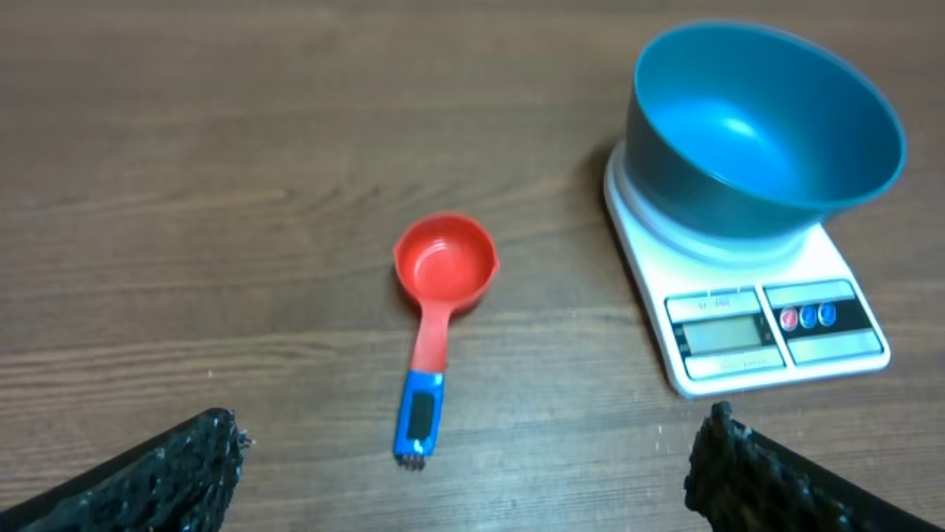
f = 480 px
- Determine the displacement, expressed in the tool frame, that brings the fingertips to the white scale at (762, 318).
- 19.0 cm right / 9.6 cm down / 19.7 cm forward.
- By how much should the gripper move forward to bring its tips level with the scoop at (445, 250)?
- Approximately 23.6 cm.
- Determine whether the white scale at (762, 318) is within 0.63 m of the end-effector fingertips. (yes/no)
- Yes.
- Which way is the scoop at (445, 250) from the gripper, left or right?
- Left.
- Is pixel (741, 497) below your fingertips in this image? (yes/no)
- Yes.
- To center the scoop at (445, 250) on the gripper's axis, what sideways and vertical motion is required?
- 2.0 cm left / 6.5 cm down.
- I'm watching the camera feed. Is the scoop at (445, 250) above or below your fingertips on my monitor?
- Above.
